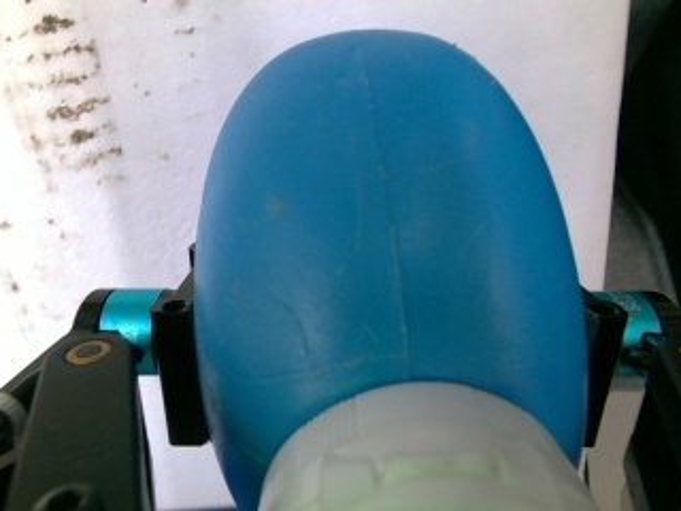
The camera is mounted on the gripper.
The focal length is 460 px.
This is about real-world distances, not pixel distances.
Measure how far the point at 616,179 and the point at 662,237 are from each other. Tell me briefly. Estimated: 1.9 inches.
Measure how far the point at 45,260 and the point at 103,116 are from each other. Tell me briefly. Estimated: 3.1 inches.
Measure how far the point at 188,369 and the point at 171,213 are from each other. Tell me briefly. Estimated: 5.6 inches.
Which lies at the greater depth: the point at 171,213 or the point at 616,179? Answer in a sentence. The point at 616,179 is the farther one.
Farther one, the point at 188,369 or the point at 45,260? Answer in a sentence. The point at 45,260 is the farther one.
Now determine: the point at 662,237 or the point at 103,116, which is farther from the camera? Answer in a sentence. It's the point at 662,237.
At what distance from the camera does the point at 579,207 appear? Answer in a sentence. The camera is 8.7 inches from the point at 579,207.
